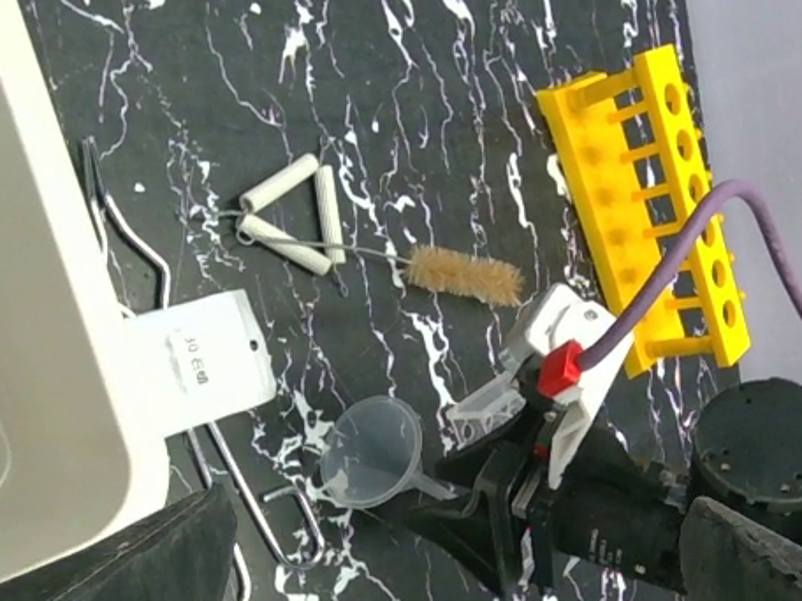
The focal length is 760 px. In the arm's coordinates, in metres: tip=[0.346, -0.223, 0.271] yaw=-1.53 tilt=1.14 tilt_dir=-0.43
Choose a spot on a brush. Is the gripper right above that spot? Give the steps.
Brush: at (461, 273)
Going straight down, the gripper lands at: (51, 476)
Error right in the picture ≈ 0.225 m
Error up in the picture ≈ 0.125 m
Picture right, in the arm's axes = (cos(yaw), sin(yaw)) = (cos(-1.53), sin(-1.53)) = (0.041, -0.999)
Picture up, in the arm's axes = (-sin(yaw), cos(yaw)) = (0.999, 0.041)
Move = error right * picture right + error up * picture up = 0.225 * (0.041, -0.999) + 0.125 * (0.999, 0.041) = (0.134, -0.220) m
New position = tip + move = (0.346, -0.223) + (0.134, -0.220) = (0.480, -0.443) m
Length of the move = sqrt(0.134^2 + (-0.220)^2) = 0.258 m
Lined up (within 0.02 m)? 0.258 >= 0.02, so no
